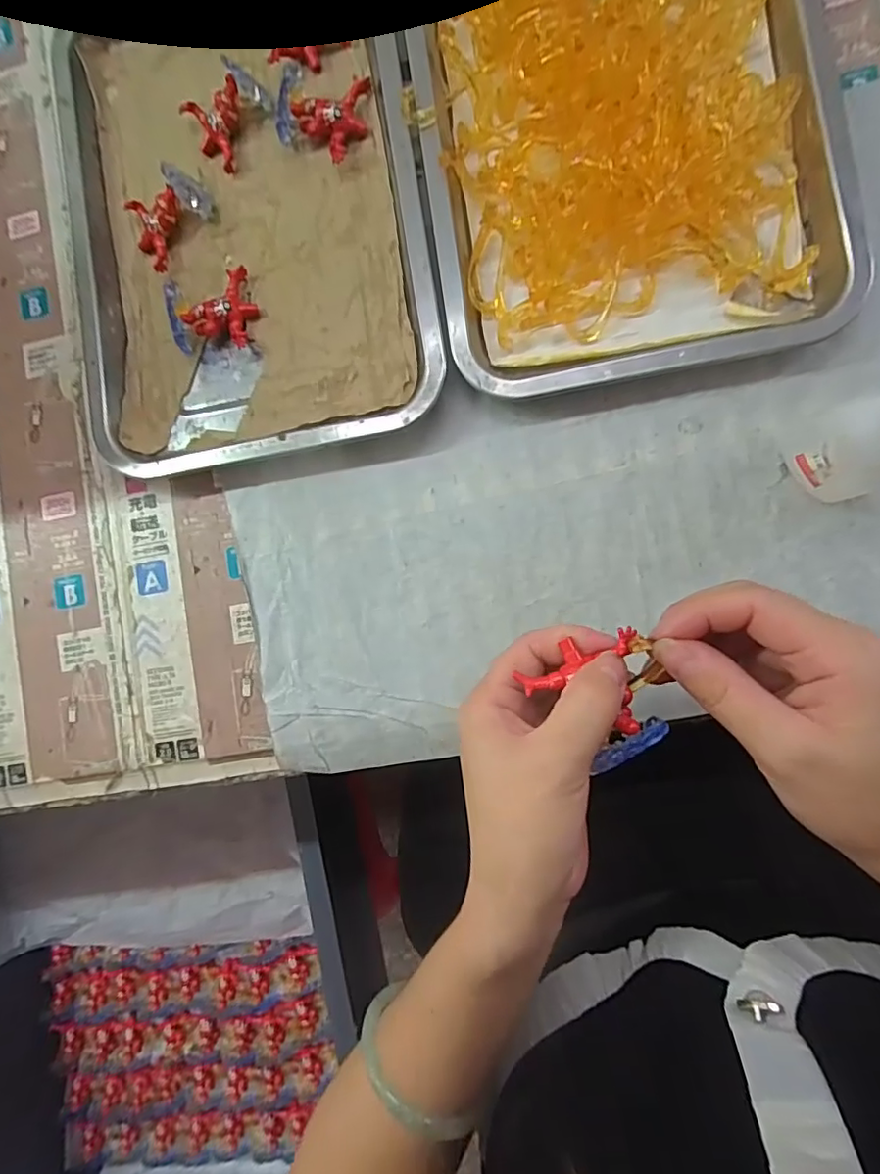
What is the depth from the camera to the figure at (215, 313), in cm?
33.3
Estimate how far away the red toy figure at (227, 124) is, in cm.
33.8
